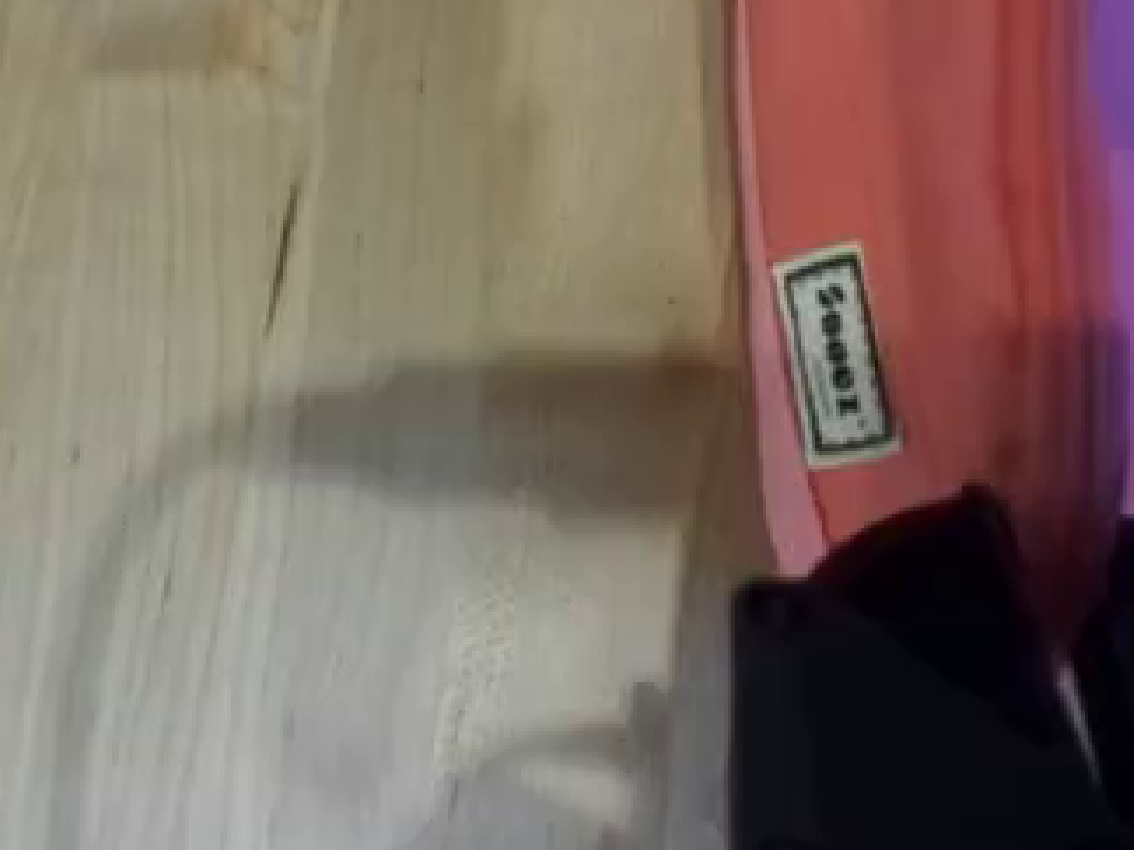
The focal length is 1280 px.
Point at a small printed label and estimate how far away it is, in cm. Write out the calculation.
Location: (852, 431)
Edge pixels: (814, 252), (856, 461)
Span in pixels = √((856 - 814)² + (461 - 252)²) = 213 px
True span ≈ 3.4 cm
Distance = focal length × true span / span in pixels = 1280 × 3.4 / 213 = 20.4 cm
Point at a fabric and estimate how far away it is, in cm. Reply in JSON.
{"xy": [960, 78], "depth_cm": 18.0}
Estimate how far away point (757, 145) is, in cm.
21.3
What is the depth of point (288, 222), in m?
0.260
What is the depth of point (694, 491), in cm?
25.8
